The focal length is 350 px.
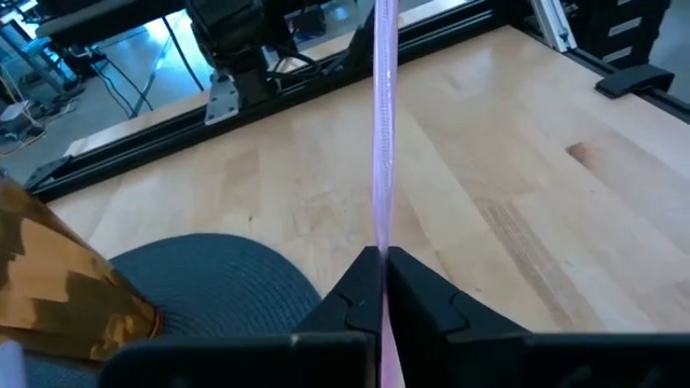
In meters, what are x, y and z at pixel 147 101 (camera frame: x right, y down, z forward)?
(-1.719, -0.823, 2.969)

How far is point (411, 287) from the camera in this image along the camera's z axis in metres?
0.077

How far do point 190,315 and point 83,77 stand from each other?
4.945 metres

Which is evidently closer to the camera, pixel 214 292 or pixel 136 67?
pixel 214 292

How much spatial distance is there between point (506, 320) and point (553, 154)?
27.9 centimetres

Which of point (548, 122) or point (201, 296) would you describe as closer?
point (201, 296)

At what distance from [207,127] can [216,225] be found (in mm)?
180

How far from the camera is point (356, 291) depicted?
2.94 inches

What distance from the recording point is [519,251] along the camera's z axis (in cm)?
24.4

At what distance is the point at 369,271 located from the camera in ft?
0.282

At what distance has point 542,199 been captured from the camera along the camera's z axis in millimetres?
267

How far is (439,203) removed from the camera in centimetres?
29.4

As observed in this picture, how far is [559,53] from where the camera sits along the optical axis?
0.389 m

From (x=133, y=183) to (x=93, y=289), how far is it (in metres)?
0.266

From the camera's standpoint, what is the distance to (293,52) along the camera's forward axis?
1.554 ft

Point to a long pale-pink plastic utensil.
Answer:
[385, 141]

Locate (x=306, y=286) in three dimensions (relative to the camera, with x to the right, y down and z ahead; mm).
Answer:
(-32, 69, 271)
